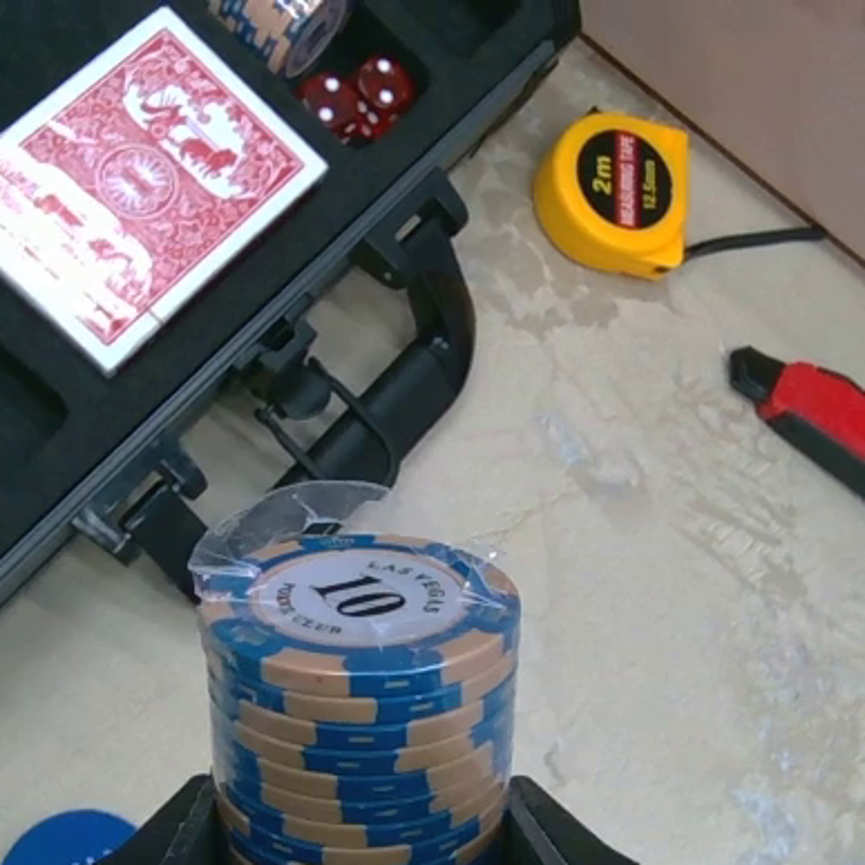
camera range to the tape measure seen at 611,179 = 36 cm
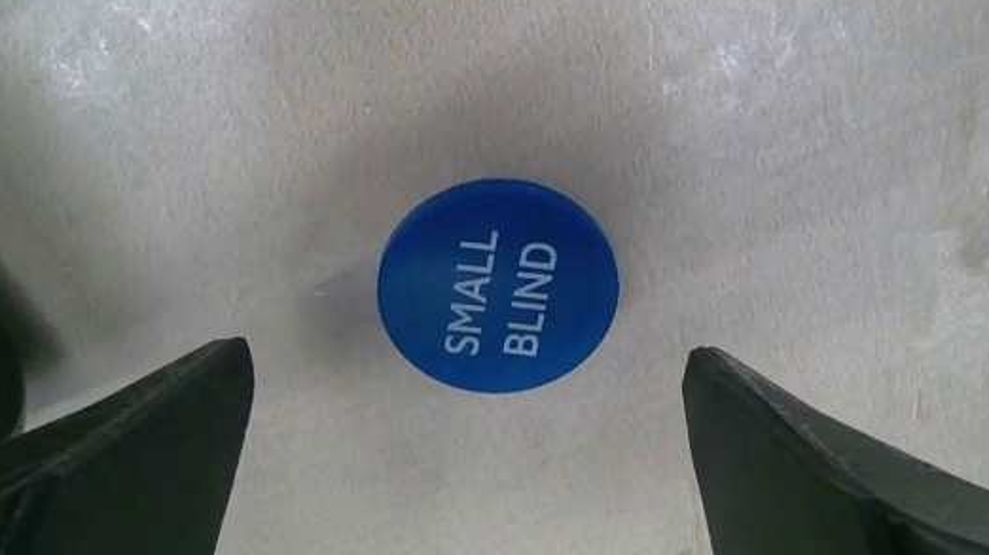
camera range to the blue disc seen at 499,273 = 16 cm
